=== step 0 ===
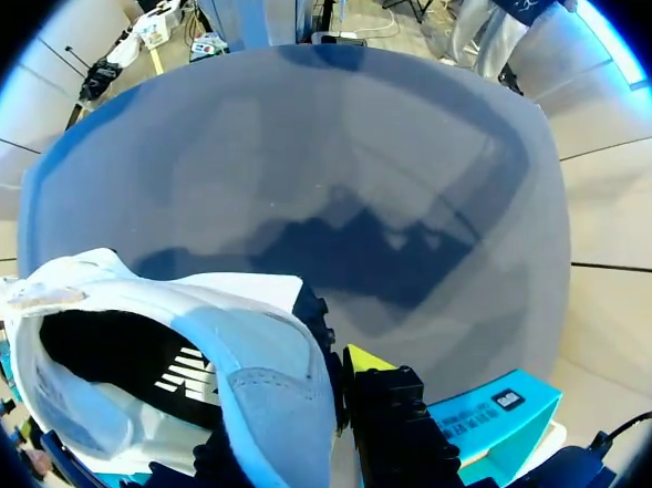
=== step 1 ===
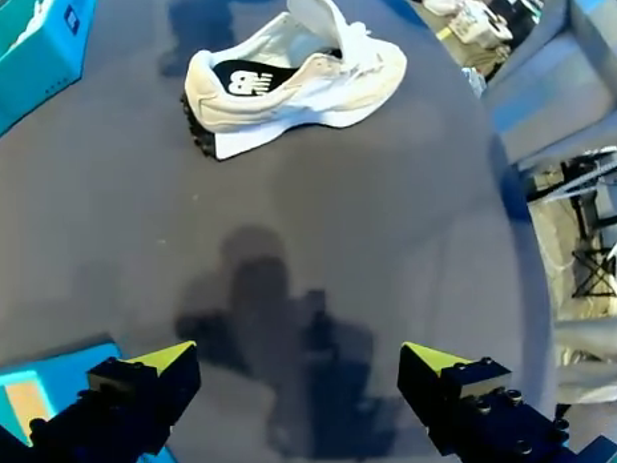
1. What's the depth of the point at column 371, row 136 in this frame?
34.4 cm
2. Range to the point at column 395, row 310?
31.0 cm
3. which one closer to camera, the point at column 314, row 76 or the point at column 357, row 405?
The point at column 314, row 76
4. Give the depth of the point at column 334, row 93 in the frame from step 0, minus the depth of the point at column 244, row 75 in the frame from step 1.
4.4 cm
